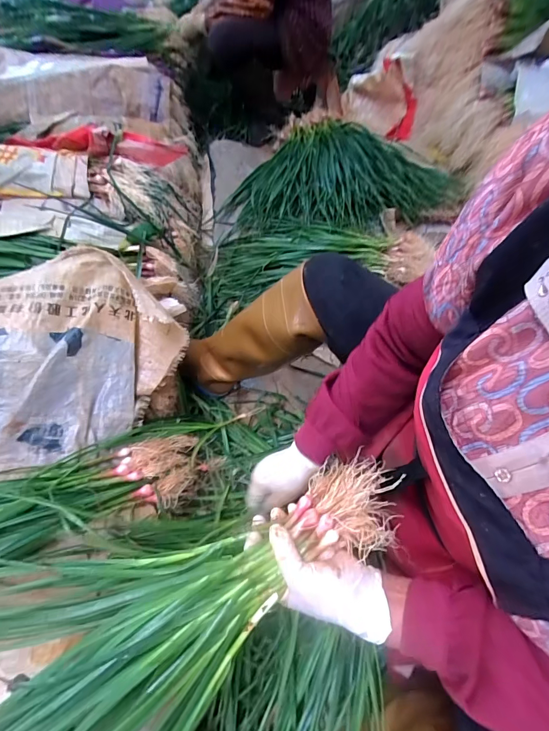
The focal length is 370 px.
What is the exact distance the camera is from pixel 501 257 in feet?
0.724

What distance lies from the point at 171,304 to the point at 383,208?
787 mm

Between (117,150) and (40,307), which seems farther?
(117,150)

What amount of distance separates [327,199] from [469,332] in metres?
1.063

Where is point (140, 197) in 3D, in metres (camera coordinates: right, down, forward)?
(-0.317, -0.399, 0.878)

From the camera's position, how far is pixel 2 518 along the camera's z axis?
481mm

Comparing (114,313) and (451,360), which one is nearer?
(451,360)

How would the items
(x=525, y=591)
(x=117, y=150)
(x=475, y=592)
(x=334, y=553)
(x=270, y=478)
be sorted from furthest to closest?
(x=117, y=150) → (x=270, y=478) → (x=334, y=553) → (x=475, y=592) → (x=525, y=591)

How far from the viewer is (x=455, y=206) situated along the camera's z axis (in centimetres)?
125.5

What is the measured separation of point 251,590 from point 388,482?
0.575ft

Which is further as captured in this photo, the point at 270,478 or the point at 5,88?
the point at 5,88

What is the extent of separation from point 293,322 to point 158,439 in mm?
316

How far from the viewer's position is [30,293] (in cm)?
58.2

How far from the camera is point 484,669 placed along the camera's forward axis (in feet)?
0.952

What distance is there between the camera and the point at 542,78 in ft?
3.658

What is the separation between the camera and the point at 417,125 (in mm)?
1591

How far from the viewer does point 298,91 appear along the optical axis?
1.704 metres

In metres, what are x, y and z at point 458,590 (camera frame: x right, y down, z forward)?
(0.169, 0.207, 0.341)

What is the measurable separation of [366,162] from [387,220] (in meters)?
0.254

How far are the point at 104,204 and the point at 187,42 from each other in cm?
114.4

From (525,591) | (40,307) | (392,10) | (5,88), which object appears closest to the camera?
(525,591)

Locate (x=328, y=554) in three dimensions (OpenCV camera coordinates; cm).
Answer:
(5.6, 19.9, 38.8)

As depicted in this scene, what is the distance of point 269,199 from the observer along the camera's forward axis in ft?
4.023
